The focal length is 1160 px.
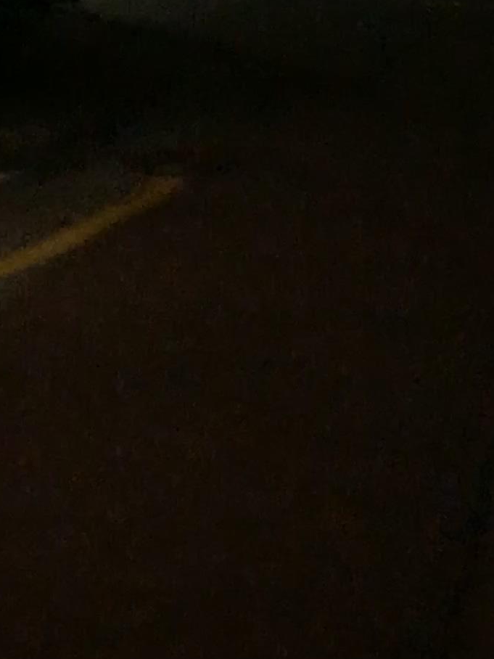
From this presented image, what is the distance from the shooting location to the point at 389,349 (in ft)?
13.1

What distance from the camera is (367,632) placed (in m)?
2.53

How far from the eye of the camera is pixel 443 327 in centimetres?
418

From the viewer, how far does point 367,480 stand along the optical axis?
3.15m

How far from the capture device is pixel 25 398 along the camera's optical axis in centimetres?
361

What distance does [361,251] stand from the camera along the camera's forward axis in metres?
4.98

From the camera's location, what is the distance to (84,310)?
4.33m

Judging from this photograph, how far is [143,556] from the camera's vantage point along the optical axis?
279cm

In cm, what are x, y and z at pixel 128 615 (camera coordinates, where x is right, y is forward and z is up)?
(-26, 257, -62)

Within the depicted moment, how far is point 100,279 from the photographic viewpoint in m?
4.68

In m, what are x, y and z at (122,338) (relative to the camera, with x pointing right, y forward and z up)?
(-0.44, 4.09, -0.03)
